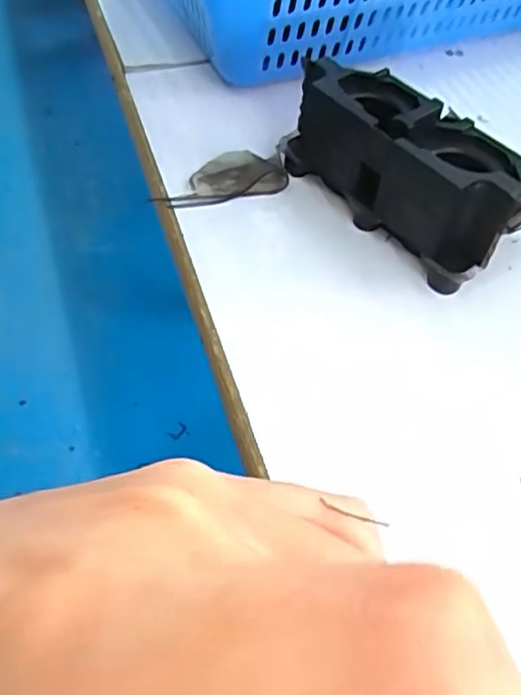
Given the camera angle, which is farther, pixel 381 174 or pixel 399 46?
pixel 399 46

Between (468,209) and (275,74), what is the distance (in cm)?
14.3

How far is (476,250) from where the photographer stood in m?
0.235

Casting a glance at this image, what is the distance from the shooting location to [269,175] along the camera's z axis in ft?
0.903

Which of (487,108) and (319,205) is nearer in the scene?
(319,205)

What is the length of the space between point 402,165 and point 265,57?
0.110m

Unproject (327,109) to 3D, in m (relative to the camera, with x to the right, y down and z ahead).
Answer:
(0.027, -0.097, 0.246)

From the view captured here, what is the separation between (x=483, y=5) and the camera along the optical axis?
1.076 ft

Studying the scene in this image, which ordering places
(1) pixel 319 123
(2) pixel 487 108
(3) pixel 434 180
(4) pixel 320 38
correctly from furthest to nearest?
1. (2) pixel 487 108
2. (4) pixel 320 38
3. (1) pixel 319 123
4. (3) pixel 434 180

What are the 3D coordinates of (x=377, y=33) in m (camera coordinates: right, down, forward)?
(0.061, -0.163, 0.313)

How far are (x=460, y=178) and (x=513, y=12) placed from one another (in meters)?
0.195

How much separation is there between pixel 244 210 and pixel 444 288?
9.2 cm

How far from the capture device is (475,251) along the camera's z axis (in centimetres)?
23.6

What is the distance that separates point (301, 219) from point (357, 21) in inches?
4.40

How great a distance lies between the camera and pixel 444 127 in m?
0.250

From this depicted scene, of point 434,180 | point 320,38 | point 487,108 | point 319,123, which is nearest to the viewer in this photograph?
point 434,180

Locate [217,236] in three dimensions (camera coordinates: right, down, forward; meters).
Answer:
(-0.019, -0.050, 0.272)

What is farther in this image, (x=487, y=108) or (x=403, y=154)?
(x=487, y=108)

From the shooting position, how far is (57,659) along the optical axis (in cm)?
6.5

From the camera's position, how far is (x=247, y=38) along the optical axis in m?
0.291

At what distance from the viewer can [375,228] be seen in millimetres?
267

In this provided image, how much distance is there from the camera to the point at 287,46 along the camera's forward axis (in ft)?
0.968

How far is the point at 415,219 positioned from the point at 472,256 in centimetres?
2.5
